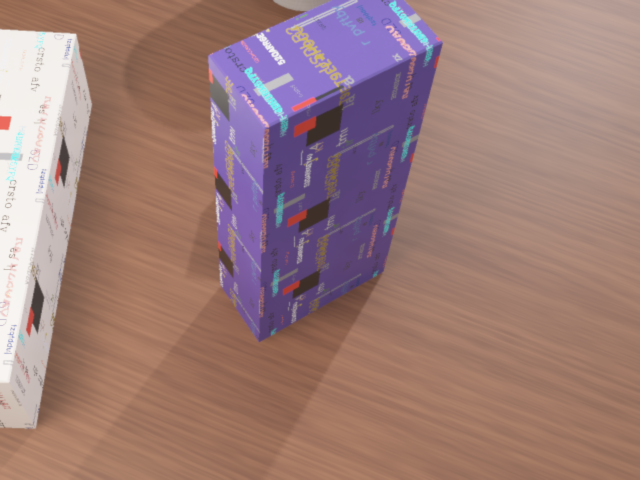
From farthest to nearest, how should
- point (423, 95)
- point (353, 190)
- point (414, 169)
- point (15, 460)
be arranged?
point (414, 169) → point (15, 460) → point (353, 190) → point (423, 95)

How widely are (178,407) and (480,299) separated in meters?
0.180

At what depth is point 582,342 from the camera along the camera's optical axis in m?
0.539

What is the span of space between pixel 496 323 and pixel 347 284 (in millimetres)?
87

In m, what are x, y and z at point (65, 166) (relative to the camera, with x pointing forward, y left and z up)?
(0.532, 0.141, 0.041)

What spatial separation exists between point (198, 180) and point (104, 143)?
0.208ft

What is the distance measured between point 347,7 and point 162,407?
0.770 ft

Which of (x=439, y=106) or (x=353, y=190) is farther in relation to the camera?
(x=439, y=106)

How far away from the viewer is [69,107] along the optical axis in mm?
535

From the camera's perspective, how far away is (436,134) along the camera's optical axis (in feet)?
1.983

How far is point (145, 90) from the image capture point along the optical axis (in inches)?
23.89

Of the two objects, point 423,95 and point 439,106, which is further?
point 439,106

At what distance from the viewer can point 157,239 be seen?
0.554 metres

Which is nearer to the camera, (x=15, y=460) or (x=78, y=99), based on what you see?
(x=15, y=460)

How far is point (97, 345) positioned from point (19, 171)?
101 millimetres

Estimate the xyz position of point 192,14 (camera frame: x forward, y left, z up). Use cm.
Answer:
(64.1, 8.5, 15.0)

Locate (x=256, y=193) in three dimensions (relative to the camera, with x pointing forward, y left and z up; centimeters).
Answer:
(40.2, 2.7, 1.9)

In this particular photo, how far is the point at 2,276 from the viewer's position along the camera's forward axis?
463mm

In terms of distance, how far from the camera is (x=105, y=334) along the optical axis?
52.2 cm

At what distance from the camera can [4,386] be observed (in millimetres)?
442

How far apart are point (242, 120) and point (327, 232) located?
105 millimetres

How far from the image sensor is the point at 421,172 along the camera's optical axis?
1.933ft

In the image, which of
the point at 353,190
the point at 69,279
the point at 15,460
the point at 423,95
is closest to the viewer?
the point at 423,95
